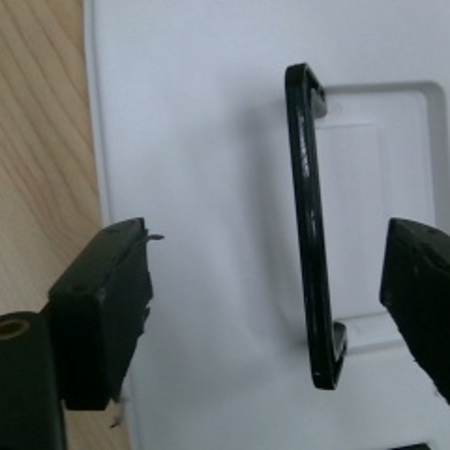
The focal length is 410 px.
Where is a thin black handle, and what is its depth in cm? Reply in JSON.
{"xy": [310, 216], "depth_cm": 12.4}
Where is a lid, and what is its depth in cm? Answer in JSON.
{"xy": [203, 113], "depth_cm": 15.8}
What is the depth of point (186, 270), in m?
0.160
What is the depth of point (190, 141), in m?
0.157
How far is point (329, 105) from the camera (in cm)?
16.7
